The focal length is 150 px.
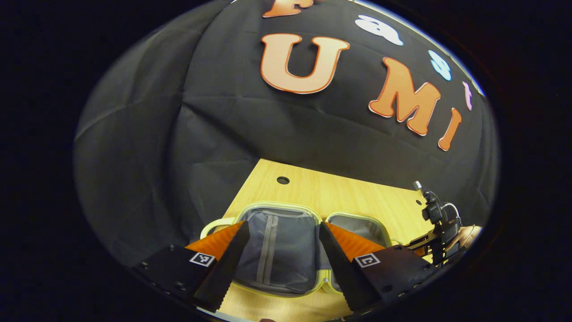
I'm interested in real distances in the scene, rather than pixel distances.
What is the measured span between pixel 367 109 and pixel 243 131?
0.539 metres

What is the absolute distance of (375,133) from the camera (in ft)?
1.613

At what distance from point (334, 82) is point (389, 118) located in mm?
270

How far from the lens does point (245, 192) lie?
20.01 inches

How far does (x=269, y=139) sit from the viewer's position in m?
0.639

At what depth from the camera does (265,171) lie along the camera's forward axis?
26.30 inches

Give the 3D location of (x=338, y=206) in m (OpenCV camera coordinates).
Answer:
(0.222, 0.203, 0.550)

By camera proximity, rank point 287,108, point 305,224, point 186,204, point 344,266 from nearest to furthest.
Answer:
point 344,266
point 305,224
point 287,108
point 186,204

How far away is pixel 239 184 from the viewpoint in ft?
2.631

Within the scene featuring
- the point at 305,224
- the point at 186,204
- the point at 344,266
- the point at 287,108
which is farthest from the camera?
the point at 186,204

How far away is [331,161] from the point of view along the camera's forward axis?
2.144 feet

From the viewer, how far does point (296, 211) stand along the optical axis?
1.329 feet

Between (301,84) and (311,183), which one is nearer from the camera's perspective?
(301,84)

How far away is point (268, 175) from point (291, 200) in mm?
174

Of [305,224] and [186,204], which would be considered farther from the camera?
[186,204]

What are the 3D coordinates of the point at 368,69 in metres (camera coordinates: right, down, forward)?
(0.299, -0.382, 0.338)

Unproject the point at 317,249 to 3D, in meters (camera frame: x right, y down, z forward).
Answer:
(0.078, 0.237, 0.284)

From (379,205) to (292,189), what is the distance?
0.458m

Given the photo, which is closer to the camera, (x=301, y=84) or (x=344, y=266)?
(x=344, y=266)

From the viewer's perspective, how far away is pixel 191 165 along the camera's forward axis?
0.662m

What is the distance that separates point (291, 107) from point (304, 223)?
462 mm

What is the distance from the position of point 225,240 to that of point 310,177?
625mm

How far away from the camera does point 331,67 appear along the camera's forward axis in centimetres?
36.2
